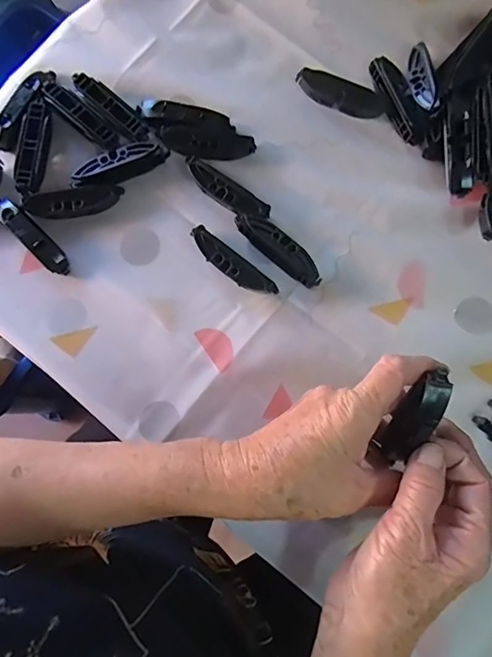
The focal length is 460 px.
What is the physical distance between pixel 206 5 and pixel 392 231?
0.261 m

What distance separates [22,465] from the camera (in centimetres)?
27.2

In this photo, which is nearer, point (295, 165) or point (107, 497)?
point (107, 497)

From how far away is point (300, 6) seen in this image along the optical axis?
40.3 centimetres

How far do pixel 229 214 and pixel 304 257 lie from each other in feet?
0.250

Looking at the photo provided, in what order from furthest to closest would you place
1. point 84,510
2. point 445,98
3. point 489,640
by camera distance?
point 445,98, point 489,640, point 84,510

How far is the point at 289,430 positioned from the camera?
10.62 inches

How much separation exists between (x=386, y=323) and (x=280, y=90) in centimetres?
21.9

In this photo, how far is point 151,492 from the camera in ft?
0.861

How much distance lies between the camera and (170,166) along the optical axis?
388 millimetres

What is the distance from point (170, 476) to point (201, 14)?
0.391 metres

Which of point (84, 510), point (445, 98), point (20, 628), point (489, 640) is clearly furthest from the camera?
point (445, 98)

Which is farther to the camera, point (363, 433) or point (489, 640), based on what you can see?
point (489, 640)

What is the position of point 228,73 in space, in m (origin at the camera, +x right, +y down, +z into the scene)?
(-0.015, -0.221, 0.403)

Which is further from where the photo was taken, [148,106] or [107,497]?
[148,106]

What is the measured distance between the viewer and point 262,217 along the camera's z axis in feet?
1.197

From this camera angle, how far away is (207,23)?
1.349ft

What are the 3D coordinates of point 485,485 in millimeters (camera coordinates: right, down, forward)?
(138, 91, 268)

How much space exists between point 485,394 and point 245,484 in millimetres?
207

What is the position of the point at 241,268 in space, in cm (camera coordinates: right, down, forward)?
(-0.4, -4.6, 35.8)

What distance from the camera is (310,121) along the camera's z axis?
0.395 metres

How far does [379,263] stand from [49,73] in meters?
0.323

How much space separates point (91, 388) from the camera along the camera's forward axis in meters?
0.363
